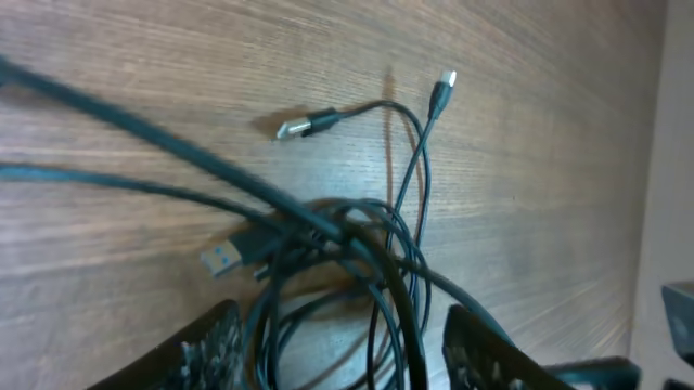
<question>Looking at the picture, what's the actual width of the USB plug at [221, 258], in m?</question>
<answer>0.016</answer>
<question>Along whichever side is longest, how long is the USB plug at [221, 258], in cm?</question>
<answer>3.3</answer>
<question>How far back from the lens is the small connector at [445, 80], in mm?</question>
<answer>241</answer>
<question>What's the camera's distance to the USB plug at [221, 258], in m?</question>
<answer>0.154</answer>
